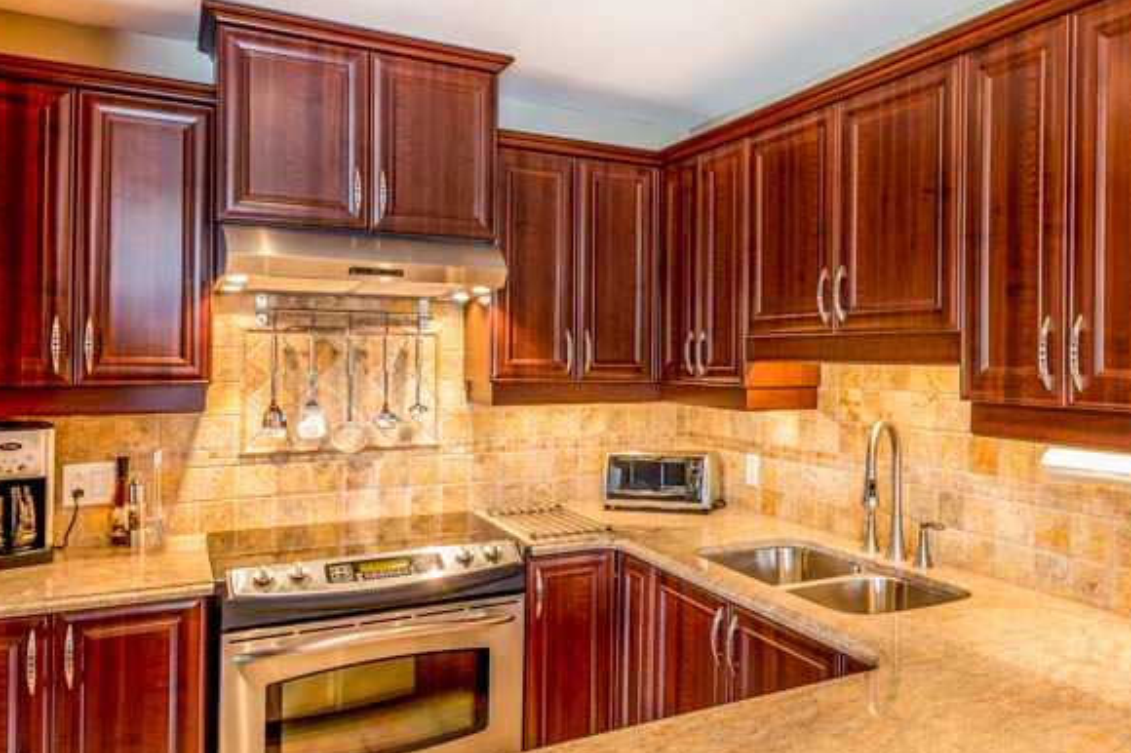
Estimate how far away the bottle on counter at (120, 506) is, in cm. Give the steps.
Edges: (123, 455), (119, 546)
True size ≈ 27.9 cm
Size in pixels = √((123 − 119)² + (546 − 455)²) = 91 px
Focal length ≈ 900 px
Distance from the camera = focal length × true size ÷ size in pixels = 900 × 27.9 ÷ 91 = 275.9 cm
